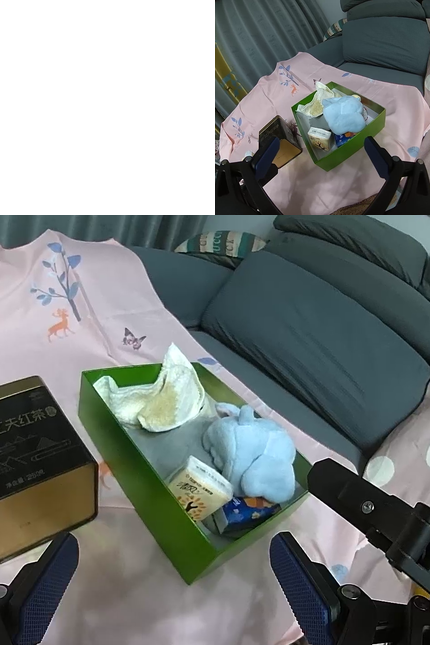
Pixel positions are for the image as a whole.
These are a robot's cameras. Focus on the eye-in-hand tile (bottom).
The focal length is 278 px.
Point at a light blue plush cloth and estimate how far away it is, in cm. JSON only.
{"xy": [255, 453], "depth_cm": 26.0}
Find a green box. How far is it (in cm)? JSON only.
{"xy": [133, 462], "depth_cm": 26.2}
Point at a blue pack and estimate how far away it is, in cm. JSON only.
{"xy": [246, 509], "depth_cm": 27.3}
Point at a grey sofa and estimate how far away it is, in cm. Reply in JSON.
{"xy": [336, 322], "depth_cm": 57.2}
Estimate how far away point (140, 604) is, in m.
0.221
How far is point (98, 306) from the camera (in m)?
0.513
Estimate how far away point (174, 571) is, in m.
0.251
